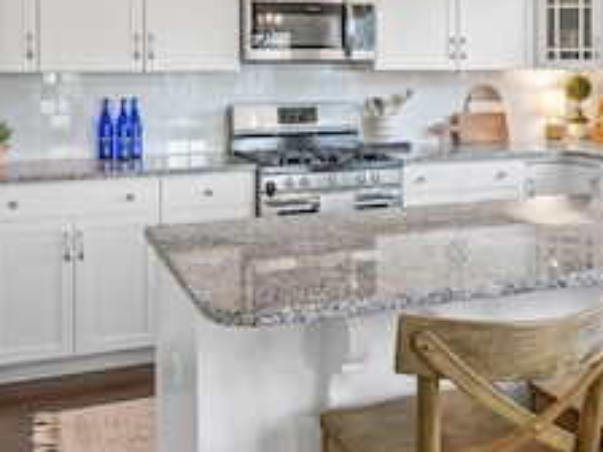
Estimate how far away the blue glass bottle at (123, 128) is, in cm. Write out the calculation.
Endpoints: (122, 96), (122, 160)
True size ≈ 34.3 cm
Size in the image = 160 - 96 = 64 px
Focal length ≈ 850 px
Depth = focal length · true size / size in the image = 850 · 34.3 / 64 = 455.5 cm
